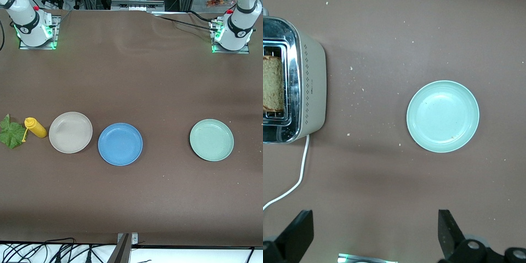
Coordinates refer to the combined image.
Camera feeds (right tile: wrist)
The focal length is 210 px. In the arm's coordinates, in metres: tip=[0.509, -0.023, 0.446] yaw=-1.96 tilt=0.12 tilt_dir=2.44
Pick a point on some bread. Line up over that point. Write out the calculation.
Bread: pixel (264, 85)
Spot straight below the gripper: (391, 123)
Gap right in the image ~ -0.231 m
Gap up in the image ~ 0.107 m
Image right, in the arm's axes = (cos(yaw), sin(yaw)) = (cos(-1.96), sin(-1.96)) = (-0.379, -0.925)
Image up, in the arm's axes = (-sin(yaw), cos(yaw)) = (0.925, -0.379)
Move = gap right * image right + gap up * image up = -0.231 * (-0.379, -0.925) + 0.107 * (0.925, -0.379) = (0.187, 0.173) m
New position = tip + move = (0.509, -0.023) + (0.187, 0.173) = (0.696, 0.150) m
Length of the move = sqrt(0.187**2 + 0.173**2) = 0.255 m
Lined up before the move (within 0.02 m)? 0.255 >= 0.02, so no
